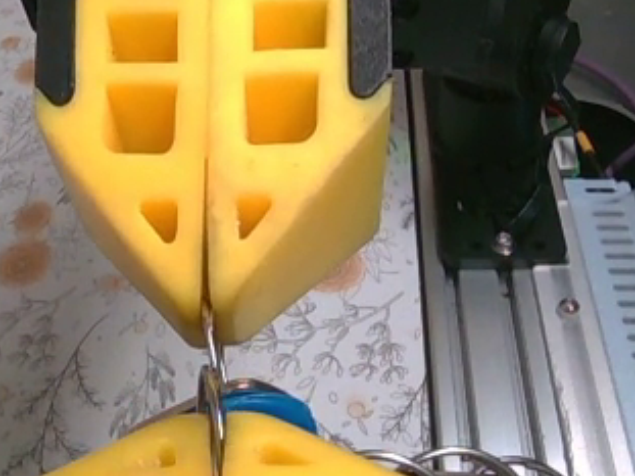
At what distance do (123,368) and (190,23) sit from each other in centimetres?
37.6

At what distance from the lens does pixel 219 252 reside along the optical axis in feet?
0.337

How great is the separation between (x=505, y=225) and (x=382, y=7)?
15.78 inches

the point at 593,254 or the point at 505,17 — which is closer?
the point at 505,17

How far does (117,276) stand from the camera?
0.501 meters

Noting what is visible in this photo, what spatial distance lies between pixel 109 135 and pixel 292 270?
1.27 inches

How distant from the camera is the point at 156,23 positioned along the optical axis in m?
0.110

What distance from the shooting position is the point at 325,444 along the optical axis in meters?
0.085

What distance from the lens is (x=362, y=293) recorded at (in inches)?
19.03

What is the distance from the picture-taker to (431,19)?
0.164 meters

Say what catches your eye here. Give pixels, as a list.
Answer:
- blue-headed key (248, 401)

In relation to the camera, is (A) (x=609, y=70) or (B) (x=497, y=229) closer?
(B) (x=497, y=229)

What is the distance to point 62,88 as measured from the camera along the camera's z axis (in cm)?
10.7

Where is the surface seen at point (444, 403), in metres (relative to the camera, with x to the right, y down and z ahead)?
(0.064, 0.085, 0.437)

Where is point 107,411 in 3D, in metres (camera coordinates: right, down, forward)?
(-0.117, 0.096, 0.440)

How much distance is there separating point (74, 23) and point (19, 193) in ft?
1.578

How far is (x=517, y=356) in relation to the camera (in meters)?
0.456
